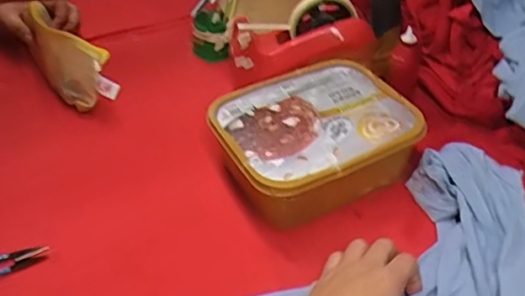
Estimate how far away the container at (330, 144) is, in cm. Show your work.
Endpoints: (235, 180), (413, 105)
Actual size ≈ 21.2 cm
Apparent size = √((413 - 235)² + (180 - 105)²) = 193 px
Focal length ≈ 560 px
Depth = focal length · actual size / apparent size = 560 · 21.2 / 193 = 61.5 cm
